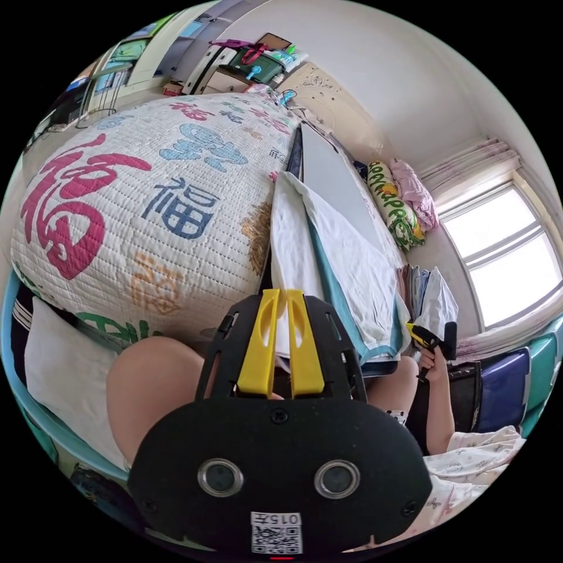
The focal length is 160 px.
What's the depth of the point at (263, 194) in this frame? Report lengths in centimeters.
The camera is 31.3 centimeters from the point at (263, 194).
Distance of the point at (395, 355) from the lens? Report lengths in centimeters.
Its depth is about 42.8 centimeters.
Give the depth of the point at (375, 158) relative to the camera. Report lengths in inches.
Roughly 66.0 inches.
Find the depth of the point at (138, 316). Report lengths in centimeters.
The point at (138, 316) sits about 17.8 centimeters away.
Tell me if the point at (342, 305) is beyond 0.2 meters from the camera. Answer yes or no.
Yes.
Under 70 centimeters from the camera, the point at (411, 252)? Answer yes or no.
No.
